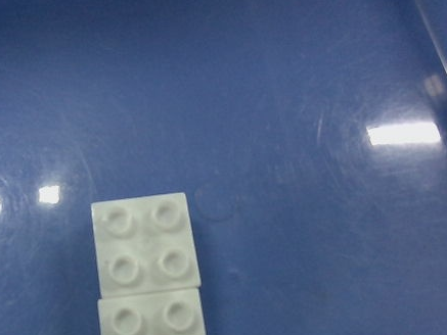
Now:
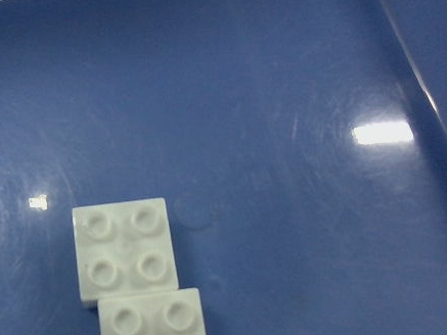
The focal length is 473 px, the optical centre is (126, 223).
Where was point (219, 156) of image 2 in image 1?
[242, 147]
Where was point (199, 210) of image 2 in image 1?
[221, 201]
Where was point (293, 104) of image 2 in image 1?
[319, 97]
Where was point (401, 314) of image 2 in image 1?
[423, 314]
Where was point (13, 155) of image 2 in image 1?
[34, 139]
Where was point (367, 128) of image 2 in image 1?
[395, 124]
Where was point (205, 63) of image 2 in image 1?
[230, 52]
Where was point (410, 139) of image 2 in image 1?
[438, 137]
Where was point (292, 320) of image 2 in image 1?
[311, 316]
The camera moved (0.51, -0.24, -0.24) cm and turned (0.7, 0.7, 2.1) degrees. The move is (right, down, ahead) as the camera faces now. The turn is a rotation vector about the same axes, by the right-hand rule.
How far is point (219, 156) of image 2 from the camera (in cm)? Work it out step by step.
Same point in image 1: (242, 147)
Lens distortion: small
With the camera's turn undone = (242, 147) rotated by (-0.7, -0.7, -2.1) degrees = (233, 149)
Parallax in x = 233 - 219 = 14 px
Pixels from centre = 233 - 126 = 107 px
Depth = (focal length * move right - pixels from centre * move ahead) / parallax = (473 * 0.51 - 107 * (-0.24)) / 14 = (241.23 - (-25.68)) / 14 = 266.91 / 14 = 19.1 cm
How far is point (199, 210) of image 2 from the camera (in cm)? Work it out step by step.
Same point in image 1: (221, 201)
Lens distortion: small
With the camera's turn undone = (221, 201) rotated by (-0.7, -0.7, -2.1) degrees = (214, 203)
Parallax in x = 214 - 199 = 15 px
Pixels from centre = 214 - 126 = 88 px
Depth = (focal length * move right - pixels from centre * move ahead) / parallax = (473 * 0.51 - 88 * (-0.24)) / 15 = (241.23 - (-21.12)) / 15 = 262.35 / 15 = 17.5 cm
